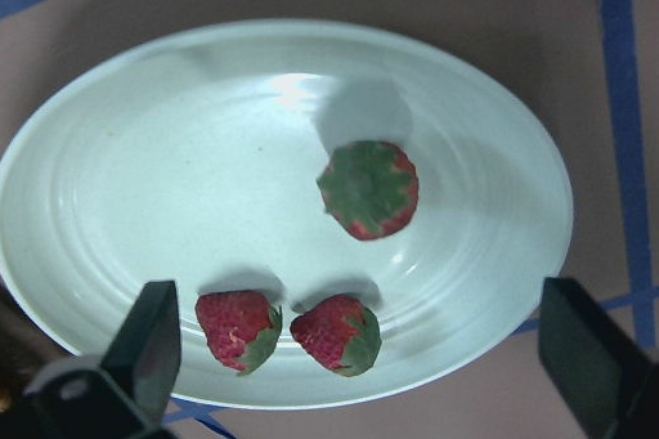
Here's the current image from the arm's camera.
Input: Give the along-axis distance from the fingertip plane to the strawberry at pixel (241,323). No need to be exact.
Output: 67 millimeters
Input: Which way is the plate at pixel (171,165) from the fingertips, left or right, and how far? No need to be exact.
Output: Left by 60 millimeters
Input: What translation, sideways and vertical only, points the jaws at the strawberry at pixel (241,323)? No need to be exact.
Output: Left by 42 millimeters and down by 46 millimeters
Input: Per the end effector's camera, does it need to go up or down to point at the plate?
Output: Up
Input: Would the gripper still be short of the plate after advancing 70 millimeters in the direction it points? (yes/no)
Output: No
